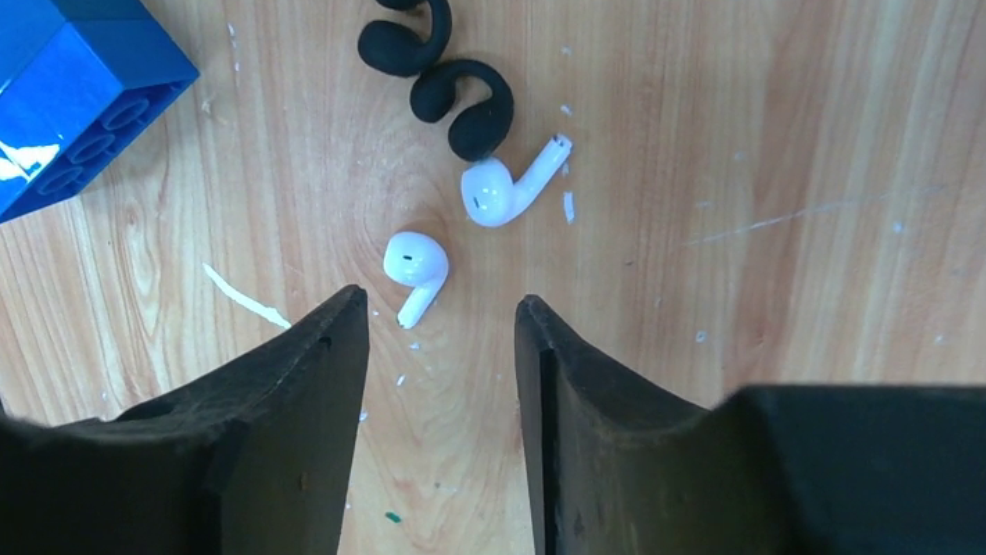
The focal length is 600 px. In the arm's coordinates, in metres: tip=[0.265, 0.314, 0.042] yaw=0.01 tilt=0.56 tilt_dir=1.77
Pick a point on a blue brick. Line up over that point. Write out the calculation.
Blue brick: pixel (50, 71)
Spot straight below the gripper: (452, 267)
Offset right in the image: about -0.091 m
Offset up in the image: about 0.058 m
Image right, in the arm's axes = (cos(yaw), sin(yaw)) = (cos(0.01), sin(0.01)) = (1.000, 0.010)
Image up, in the arm's axes = (-sin(yaw), cos(yaw)) = (-0.010, 1.000)
Move = offset right * image right + offset up * image up = -0.091 * (1.000, 0.010) + 0.058 * (-0.010, 1.000) = (-0.092, 0.057) m
Goal = tip + move = (0.265, 0.314) + (-0.092, 0.057) = (0.173, 0.371) m
Distance to move = sqrt((-0.092)^2 + 0.057^2) = 0.108 m
Lined up already (within 0.02 m)? 0.108 >= 0.02, so no
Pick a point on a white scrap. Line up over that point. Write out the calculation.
White scrap: pixel (266, 311)
Spot straight below the gripper: (452, 267)
Offset right in the image: about -0.062 m
Offset up in the image: about -0.020 m
Image right, in the arm's axes = (cos(yaw), sin(yaw)) = (cos(0.01), sin(0.01)) = (1.000, 0.010)
Image up, in the arm's axes = (-sin(yaw), cos(yaw)) = (-0.010, 1.000)
Move = offset right * image right + offset up * image up = -0.062 * (1.000, 0.010) + (-0.020) * (-0.010, 1.000) = (-0.062, -0.021) m
Goal = tip + move = (0.265, 0.314) + (-0.062, -0.021) = (0.203, 0.293) m
Distance to move = sqrt((-0.062)^2 + (-0.021)^2) = 0.065 m
Lined up already (within 0.02 m)? 0.065 >= 0.02, so no
